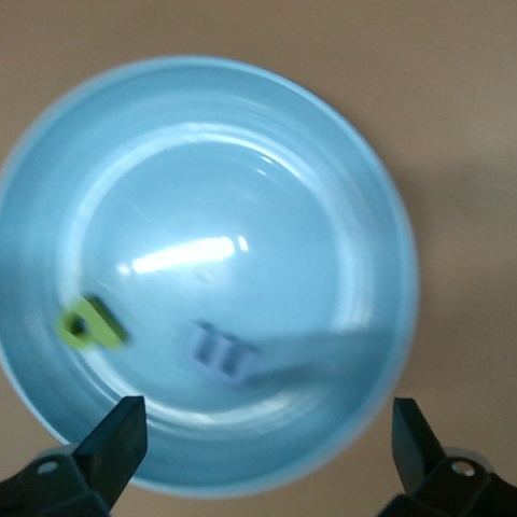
Question: How much must you move, and which ways, to put your fingers on the blue plate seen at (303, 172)? No need to be exact.
Answer: 0.01 m right, 0.10 m up and 0.04 m forward

